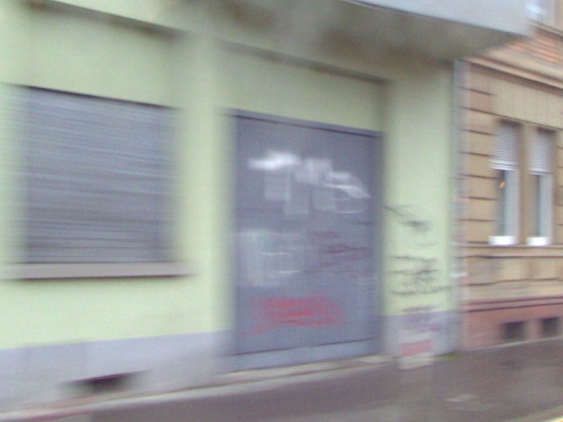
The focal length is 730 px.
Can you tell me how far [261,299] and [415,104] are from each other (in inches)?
137

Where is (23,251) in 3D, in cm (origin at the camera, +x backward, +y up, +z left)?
(-657, -36, 233)

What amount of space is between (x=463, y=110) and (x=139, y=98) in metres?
5.00

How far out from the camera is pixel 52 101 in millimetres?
6810

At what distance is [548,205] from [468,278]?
9.12ft

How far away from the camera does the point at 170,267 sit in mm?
7203

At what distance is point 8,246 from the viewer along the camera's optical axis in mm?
6303

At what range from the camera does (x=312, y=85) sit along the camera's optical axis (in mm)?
8839

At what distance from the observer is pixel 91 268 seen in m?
6.66

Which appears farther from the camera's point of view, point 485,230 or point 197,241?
point 485,230

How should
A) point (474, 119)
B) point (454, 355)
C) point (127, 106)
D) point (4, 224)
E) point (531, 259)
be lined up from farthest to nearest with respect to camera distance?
point (531, 259) > point (474, 119) > point (454, 355) > point (127, 106) > point (4, 224)

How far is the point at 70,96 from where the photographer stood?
6.93 m

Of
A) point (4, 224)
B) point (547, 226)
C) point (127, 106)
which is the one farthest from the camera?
point (547, 226)

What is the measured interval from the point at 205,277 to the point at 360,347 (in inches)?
106

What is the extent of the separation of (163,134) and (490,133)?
5.47 meters

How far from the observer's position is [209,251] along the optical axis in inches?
300

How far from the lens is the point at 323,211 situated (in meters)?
8.93

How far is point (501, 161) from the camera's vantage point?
11.5m

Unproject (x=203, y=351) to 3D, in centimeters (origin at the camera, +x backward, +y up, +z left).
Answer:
(-751, -141, 81)

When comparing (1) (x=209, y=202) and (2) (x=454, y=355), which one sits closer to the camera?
(1) (x=209, y=202)

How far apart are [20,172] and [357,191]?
433 centimetres

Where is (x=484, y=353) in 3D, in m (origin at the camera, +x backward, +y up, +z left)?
(-9.90, -1.89, -2.79)

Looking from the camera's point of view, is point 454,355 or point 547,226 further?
point 547,226
